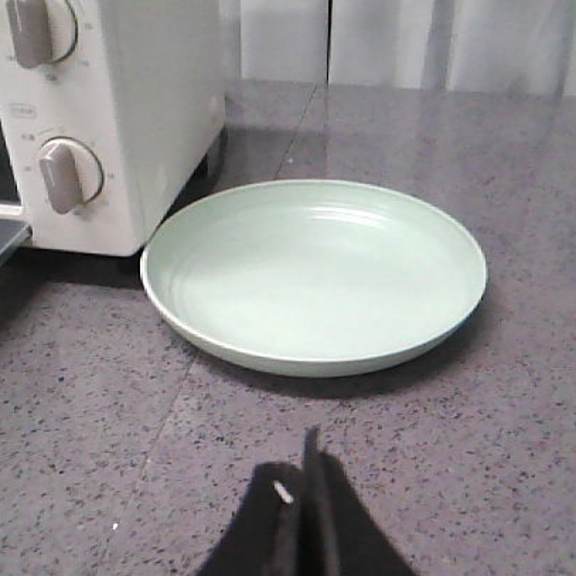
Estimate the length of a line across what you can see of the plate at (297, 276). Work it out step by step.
Physical span: about 18.7 cm
Edge pixels: (142, 278), (486, 278)
Span in the image = 486 - 142 = 344 px
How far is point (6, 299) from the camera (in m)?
0.41
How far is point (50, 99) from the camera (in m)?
0.35
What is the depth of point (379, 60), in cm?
71.6
